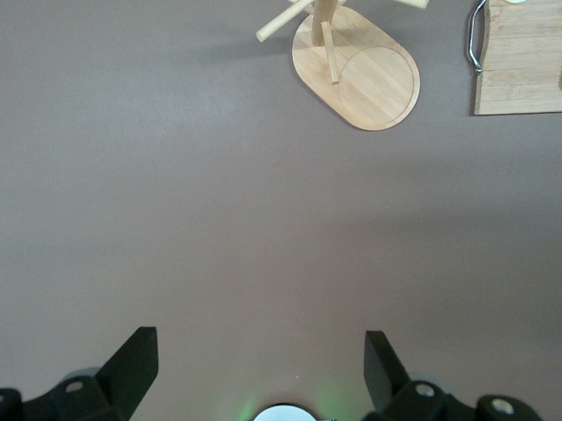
nearest to cam (the point at (173, 355)|the rack): rack
front-most of the point at (261, 352), the point at (190, 55): point at (190, 55)
the point at (318, 23) z-depth (centimeters): 43
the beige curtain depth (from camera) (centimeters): no beige curtain in this image
